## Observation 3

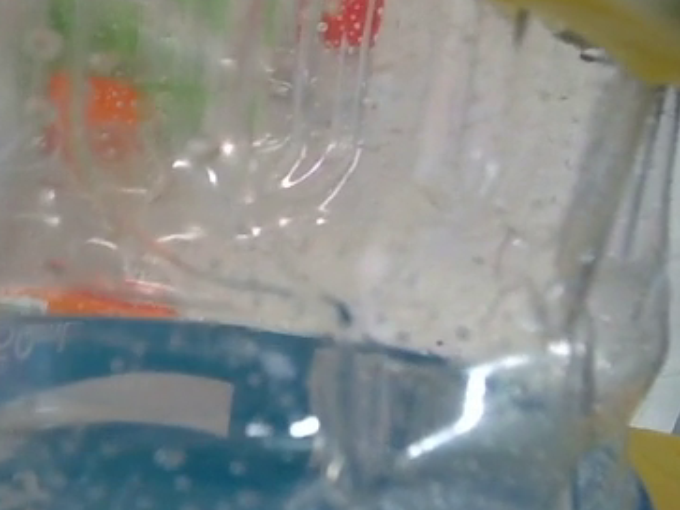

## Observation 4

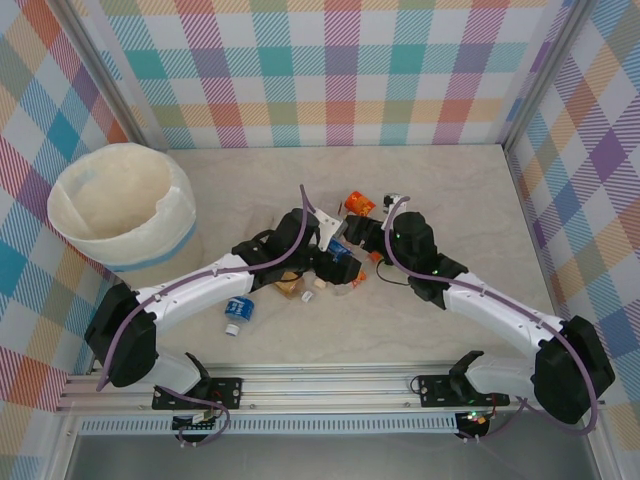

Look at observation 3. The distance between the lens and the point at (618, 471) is four inches.
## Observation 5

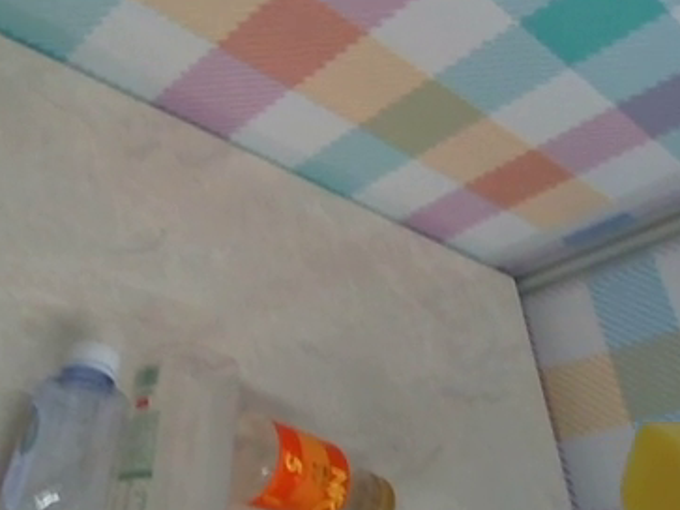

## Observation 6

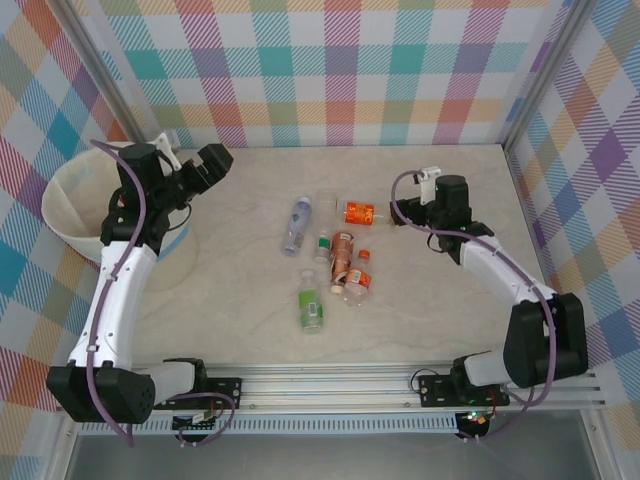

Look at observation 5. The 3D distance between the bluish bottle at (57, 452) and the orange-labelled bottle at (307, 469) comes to seven inches.
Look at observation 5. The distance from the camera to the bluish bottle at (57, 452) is fifteen inches.
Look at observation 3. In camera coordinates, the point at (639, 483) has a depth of three inches.
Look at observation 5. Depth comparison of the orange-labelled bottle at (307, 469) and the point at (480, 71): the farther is the point at (480, 71).
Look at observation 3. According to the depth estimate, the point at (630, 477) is four inches from the camera.
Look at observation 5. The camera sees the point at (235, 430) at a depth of nineteen inches.
